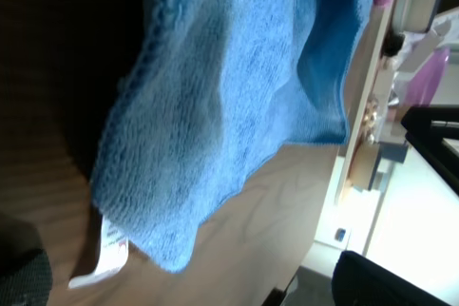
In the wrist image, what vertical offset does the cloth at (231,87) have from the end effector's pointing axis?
Up 1.4 inches

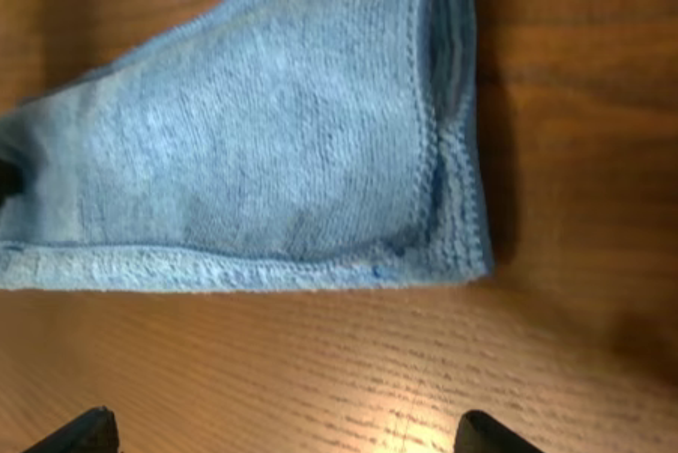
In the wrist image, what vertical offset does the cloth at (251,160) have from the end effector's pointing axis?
Up 1.4 inches

